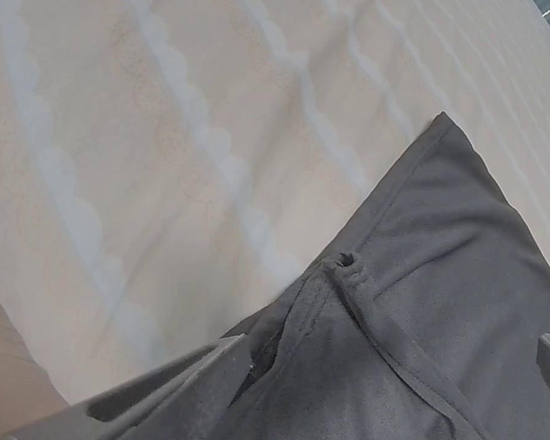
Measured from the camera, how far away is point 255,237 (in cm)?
17.0

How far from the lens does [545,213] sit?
301 mm

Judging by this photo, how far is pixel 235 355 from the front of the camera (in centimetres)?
10.1

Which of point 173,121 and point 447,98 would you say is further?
point 447,98

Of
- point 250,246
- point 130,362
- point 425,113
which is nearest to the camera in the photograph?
point 130,362

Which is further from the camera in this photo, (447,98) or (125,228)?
(447,98)

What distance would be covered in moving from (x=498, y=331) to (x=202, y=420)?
24.0 centimetres

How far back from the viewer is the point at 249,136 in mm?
181

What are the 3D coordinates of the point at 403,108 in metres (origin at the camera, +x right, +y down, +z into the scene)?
(0.103, -0.094, 0.238)

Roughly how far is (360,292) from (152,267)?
108 millimetres

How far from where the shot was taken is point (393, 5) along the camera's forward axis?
0.28 metres

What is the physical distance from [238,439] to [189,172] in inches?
5.03

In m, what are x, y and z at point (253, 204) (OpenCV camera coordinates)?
(-0.012, -0.008, 0.173)

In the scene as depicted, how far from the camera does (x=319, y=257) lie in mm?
179

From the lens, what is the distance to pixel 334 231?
18.7cm

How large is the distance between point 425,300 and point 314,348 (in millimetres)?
86

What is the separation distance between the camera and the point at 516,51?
42.0 centimetres

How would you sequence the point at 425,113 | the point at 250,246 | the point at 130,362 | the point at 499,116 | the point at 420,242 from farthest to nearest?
the point at 499,116 > the point at 425,113 > the point at 420,242 > the point at 250,246 > the point at 130,362

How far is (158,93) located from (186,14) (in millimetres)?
63

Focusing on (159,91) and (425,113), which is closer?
(159,91)

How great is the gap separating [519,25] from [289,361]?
82.8cm

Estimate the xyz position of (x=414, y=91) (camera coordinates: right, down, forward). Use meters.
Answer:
(0.121, -0.117, 0.251)

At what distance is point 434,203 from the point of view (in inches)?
8.39
